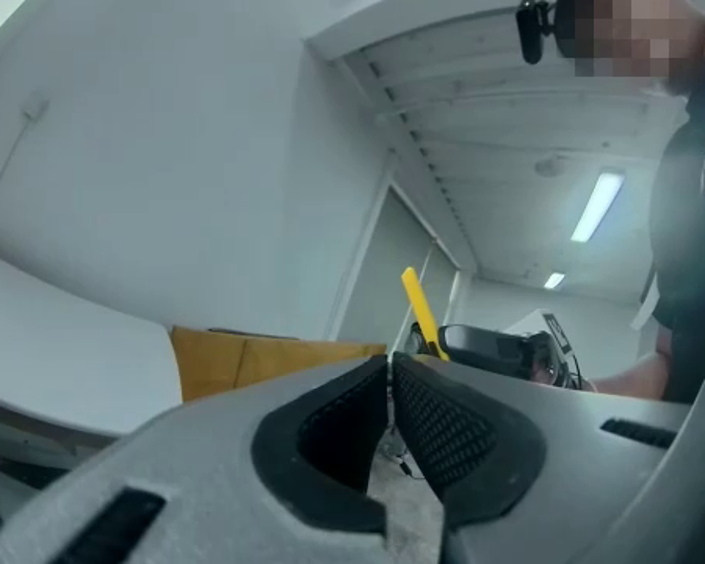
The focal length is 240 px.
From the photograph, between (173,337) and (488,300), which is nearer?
(173,337)

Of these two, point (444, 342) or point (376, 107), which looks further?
point (376, 107)

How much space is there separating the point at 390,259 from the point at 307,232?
1.39 metres

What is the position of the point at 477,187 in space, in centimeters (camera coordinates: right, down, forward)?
(135.6, -100.1, 220.9)

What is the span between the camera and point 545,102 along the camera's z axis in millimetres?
948

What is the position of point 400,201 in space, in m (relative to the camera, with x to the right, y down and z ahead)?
(0.529, -0.893, 2.480)

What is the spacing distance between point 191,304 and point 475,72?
82.47 inches

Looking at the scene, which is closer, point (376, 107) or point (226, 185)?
point (226, 185)

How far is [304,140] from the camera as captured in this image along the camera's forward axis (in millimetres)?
1240

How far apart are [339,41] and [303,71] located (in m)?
0.28

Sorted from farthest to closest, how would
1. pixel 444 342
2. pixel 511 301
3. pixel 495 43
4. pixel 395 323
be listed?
pixel 511 301
pixel 395 323
pixel 495 43
pixel 444 342

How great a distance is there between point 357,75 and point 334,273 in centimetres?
141.4

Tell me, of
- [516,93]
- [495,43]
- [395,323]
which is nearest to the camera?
[495,43]

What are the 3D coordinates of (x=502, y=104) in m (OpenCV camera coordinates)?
(1.026, -1.193, 1.138)

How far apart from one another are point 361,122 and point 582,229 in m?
2.49

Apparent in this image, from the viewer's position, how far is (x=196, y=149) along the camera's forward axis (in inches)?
34.19

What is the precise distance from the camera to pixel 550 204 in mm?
1900

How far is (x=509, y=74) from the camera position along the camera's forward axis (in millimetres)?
894

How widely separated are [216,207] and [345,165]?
914mm

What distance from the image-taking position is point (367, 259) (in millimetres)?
2343

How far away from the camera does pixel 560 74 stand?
0.72 meters

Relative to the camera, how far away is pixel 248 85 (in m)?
0.90

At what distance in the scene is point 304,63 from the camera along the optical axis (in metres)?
1.03
